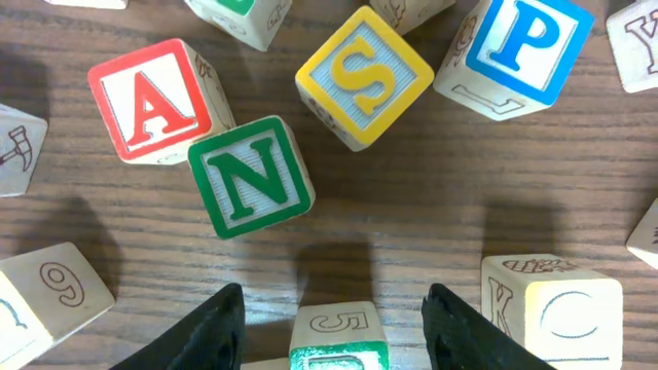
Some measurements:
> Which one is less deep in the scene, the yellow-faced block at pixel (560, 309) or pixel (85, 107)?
yellow-faced block at pixel (560, 309)
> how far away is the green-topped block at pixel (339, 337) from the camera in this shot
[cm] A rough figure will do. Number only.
10
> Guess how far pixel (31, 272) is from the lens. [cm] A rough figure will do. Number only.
10
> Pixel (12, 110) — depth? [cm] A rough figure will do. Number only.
11
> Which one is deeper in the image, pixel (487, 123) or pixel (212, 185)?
pixel (487, 123)
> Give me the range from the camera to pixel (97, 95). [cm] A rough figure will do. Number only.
9
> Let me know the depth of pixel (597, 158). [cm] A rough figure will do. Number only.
12
